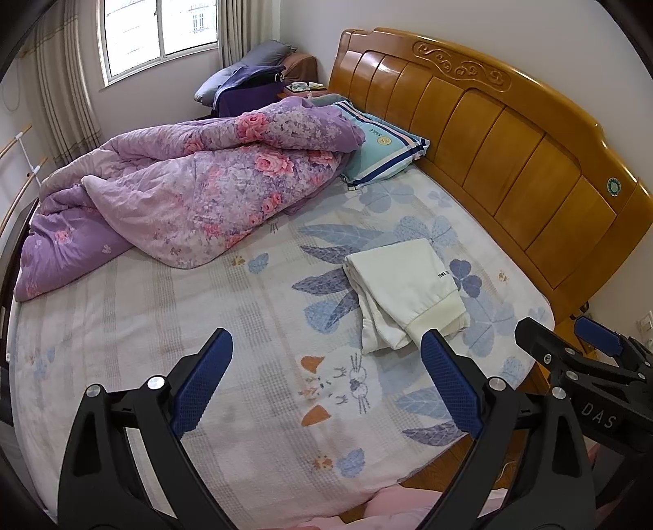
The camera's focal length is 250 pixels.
(1) Is the camera closer to pixel [327, 380] than to pixel [440, 87]?
Solution: yes
(2) Need depth of pixel [174, 99] from the camera.
Solution: 195.1 centimetres
(3) how far between pixel [440, 87] and pixel [187, 168]
Solution: 100.5 centimetres
(4) Pixel [478, 142] and pixel [523, 186]: which of them is farther from the lens?
Solution: pixel [478, 142]
(5) Determine whether pixel [368, 372] or pixel [187, 168] is closer to the camera.
Solution: pixel [368, 372]
(6) Give me the direct distance from pixel [368, 372] to pixel [478, 142].
Solution: 84.0 centimetres
(7) How far are pixel [327, 380] and pixel [523, 186] from each other?
Solution: 83.0 centimetres
